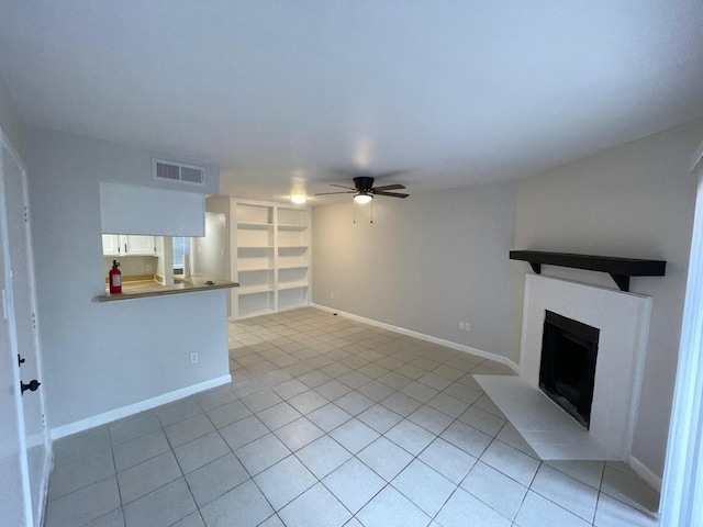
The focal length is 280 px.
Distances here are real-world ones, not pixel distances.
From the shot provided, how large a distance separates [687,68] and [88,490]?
157 inches

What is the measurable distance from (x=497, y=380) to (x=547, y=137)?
104 inches

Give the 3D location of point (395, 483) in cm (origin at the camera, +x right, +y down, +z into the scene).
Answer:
(30, 149, 191)

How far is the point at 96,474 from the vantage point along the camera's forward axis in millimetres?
1935

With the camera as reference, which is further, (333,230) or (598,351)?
(333,230)

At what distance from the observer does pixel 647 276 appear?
1.97 meters

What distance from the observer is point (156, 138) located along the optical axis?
7.41 feet

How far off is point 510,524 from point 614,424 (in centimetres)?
131

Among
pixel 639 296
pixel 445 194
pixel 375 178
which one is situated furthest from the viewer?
pixel 445 194

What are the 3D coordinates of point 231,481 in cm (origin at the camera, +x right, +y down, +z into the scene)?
(-81, 147, 190)

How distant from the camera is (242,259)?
5.94 meters

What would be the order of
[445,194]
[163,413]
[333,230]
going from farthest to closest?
[333,230] → [445,194] → [163,413]

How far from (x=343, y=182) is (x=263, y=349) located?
269 cm

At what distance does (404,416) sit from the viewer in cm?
264

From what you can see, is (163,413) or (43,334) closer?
(43,334)

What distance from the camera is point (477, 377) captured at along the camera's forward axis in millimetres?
3391

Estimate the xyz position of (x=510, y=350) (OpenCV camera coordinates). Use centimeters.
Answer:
(211, 116, 374)

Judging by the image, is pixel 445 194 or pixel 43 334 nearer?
pixel 43 334

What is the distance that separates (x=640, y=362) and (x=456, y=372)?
178 cm

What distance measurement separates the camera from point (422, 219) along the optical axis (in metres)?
4.57

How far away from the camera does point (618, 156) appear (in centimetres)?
229

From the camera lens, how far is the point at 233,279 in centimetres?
552

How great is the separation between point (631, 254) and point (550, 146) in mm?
1047
